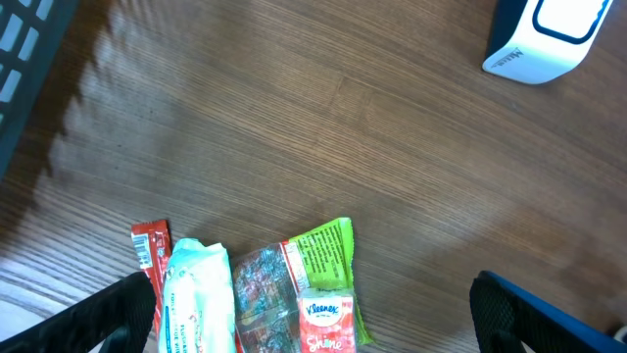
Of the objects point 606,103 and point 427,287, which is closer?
point 427,287

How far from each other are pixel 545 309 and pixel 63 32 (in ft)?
1.332

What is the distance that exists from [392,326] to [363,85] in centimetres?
27.2

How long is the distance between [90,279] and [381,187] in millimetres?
308

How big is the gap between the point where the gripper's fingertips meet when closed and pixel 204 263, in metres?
0.203

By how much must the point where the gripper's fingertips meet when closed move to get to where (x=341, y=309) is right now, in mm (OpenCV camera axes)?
(25, 84, 187)

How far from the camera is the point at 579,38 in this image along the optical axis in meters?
0.326

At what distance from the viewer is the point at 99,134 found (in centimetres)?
30.6

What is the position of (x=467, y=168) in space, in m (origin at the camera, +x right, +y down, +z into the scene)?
(0.182, -0.011, 0.376)

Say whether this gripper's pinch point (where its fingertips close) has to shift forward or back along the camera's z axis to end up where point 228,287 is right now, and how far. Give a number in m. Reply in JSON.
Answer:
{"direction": "forward", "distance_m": 0.194}

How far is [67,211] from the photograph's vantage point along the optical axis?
0.300m

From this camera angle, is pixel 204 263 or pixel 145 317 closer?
pixel 145 317

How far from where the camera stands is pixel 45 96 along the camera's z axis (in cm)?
29.8

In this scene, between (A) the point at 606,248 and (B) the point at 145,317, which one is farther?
(A) the point at 606,248

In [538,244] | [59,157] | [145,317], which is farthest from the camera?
[538,244]

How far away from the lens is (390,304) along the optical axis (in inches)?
14.07

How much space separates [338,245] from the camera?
31.8cm

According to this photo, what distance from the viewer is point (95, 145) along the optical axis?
305 millimetres

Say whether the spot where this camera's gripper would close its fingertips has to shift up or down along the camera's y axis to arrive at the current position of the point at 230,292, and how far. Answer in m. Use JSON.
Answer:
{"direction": "down", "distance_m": 0.072}

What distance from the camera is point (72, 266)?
0.987ft

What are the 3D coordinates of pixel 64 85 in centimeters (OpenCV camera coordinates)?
(-24.0, -8.7, 30.1)

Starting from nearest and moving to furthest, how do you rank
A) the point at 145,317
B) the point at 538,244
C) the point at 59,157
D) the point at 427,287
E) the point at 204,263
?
the point at 145,317
the point at 204,263
the point at 59,157
the point at 427,287
the point at 538,244

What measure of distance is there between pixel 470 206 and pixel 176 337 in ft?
1.105

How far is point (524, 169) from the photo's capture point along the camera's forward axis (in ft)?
1.280

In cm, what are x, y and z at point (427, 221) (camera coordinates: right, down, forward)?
(13.0, 5.1, 36.6)

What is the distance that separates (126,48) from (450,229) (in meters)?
0.397

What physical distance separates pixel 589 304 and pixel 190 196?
19.98 inches
